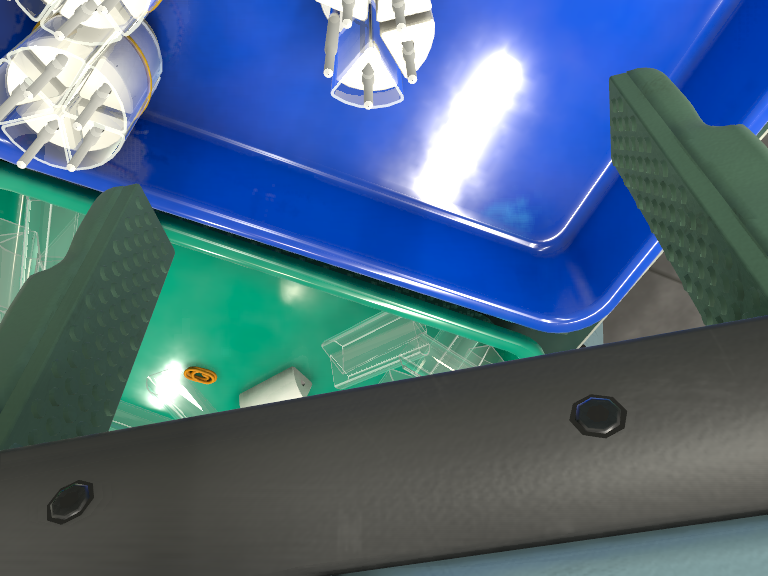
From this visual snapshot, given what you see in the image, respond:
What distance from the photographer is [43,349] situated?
110mm

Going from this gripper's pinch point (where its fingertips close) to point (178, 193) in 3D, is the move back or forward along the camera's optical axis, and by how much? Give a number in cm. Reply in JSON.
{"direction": "forward", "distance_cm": 13.1}

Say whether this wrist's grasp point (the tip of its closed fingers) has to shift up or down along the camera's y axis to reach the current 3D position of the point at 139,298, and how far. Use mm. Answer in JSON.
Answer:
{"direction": "down", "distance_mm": 28}

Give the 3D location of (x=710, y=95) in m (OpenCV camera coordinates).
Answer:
(0.133, -0.079, 0.278)

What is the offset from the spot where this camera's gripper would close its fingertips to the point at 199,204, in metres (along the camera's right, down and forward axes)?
(-0.074, -0.009, 0.132)

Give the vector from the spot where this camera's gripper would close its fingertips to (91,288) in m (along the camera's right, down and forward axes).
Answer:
(-0.051, 0.026, -0.026)

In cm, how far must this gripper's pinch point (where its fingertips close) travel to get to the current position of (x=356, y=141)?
16.2

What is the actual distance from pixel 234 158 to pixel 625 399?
266mm

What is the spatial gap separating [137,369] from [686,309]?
1240 mm

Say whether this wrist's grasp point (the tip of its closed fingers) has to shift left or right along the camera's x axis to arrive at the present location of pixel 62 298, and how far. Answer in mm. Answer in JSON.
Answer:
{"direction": "left", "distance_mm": 55}

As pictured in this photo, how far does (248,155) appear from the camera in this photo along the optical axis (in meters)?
0.306

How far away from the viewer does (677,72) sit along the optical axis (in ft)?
0.952

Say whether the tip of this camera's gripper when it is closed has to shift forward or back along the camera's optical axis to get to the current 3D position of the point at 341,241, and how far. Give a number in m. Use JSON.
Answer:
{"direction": "forward", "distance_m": 0.151}

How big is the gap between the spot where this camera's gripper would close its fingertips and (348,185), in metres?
0.171

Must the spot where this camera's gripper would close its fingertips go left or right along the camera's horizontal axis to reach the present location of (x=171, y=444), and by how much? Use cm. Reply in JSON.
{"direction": "left", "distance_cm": 1.9}

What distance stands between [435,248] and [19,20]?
0.633ft

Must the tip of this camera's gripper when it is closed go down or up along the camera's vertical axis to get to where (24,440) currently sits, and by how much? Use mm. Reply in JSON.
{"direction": "down", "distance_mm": 48}

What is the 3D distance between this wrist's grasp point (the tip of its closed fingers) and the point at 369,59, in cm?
9.7

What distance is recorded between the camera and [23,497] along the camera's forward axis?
6.8 centimetres

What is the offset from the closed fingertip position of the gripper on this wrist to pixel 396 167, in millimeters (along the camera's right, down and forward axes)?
(8, -30, 166)
